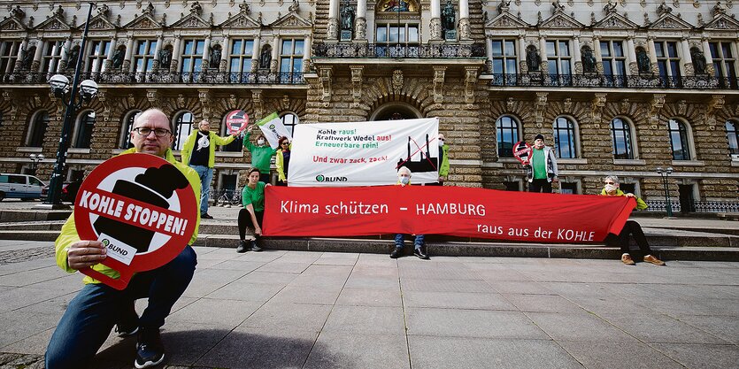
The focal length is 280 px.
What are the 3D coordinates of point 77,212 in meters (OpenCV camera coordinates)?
(-1.57, 0.15, 1.51)

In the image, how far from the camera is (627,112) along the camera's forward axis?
15.9 m

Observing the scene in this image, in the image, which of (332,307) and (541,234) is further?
(541,234)

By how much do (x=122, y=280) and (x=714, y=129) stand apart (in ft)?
83.9

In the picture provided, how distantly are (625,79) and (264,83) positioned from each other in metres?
21.1

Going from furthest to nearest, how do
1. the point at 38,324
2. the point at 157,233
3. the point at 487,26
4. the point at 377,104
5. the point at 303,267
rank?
the point at 487,26 → the point at 377,104 → the point at 303,267 → the point at 38,324 → the point at 157,233

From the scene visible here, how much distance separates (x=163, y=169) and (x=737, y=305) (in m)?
5.16

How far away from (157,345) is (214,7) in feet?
77.1

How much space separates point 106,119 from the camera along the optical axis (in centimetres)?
1730

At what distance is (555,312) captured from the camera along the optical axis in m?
2.45

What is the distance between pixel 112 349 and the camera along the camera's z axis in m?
1.72

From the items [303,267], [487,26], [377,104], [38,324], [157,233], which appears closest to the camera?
[157,233]

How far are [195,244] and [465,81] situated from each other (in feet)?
41.6

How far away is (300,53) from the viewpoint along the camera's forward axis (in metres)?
17.8

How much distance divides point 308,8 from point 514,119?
48.9 feet

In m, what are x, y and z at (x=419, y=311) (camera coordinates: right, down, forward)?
(0.43, 1.09, 2.41)

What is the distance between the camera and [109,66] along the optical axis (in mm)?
18281

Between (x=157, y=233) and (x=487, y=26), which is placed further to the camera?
(x=487, y=26)

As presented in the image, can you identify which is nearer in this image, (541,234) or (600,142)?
(541,234)

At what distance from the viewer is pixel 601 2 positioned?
57.9 ft

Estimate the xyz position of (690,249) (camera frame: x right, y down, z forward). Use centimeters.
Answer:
(591, 121, 514)

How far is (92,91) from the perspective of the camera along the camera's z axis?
8.80 metres

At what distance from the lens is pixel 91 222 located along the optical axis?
1.55 meters
